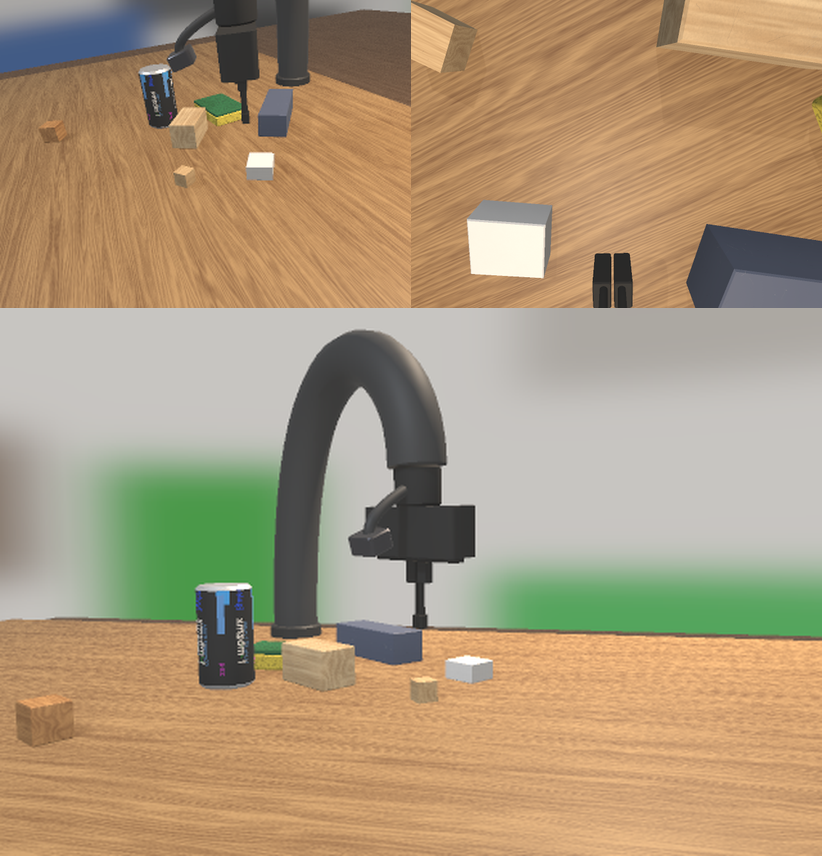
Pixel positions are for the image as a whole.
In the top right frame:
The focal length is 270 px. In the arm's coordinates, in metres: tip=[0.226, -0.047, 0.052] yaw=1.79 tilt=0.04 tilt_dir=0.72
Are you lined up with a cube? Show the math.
Cube: at (439, 39)
Spot straight below the gripper: (610, 199)
Offset right in the image ≈ -0.075 m
Offset up in the image ≈ 0.095 m
Image right, in the arm's axes = (cos(yaw), sin(yaw)) = (cos(1.79), sin(1.79)) = (-0.217, 0.976)
Image up, in the arm's axes = (-sin(yaw), cos(yaw)) = (-0.976, -0.217)
Move = offset right · image right + offset up · image up = -0.075 · (-0.217, 0.976) + 0.095 · (-0.976, -0.217) = (-0.076, -0.094) m
New position = tip + move = (0.226, -0.047) + (-0.076, -0.094) = (0.150, -0.141) m
Distance to move = √((-0.076)² + (-0.094)²) = 0.121 m
Lined up (within 0.02 m)? 0.121 ≥ 0.02, so no
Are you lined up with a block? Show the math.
Block: at (509, 238)
Spot straight below the gripper: (610, 199)
Offset right in the image ≈ -0.058 m
Offset up in the image ≈ -0.013 m
Image right, in the arm's axes = (cos(yaw), sin(yaw)) = (cos(1.79), sin(1.79)) = (-0.217, 0.976)
Image up, in the arm's axes = (-sin(yaw), cos(yaw)) = (-0.976, -0.217)
Move = offset right · image right + offset up · image up = -0.058 · (-0.217, 0.976) + (-0.013) · (-0.976, -0.217) = (0.025, -0.054) m
New position = tip + move = (0.226, -0.047) + (0.025, -0.054) = (0.251, -0.101) m
Distance to move = √(0.025² + (-0.054)²) = 0.060 m
Lined up (within 0.02 m)? 0.060 ≥ 0.02, so no
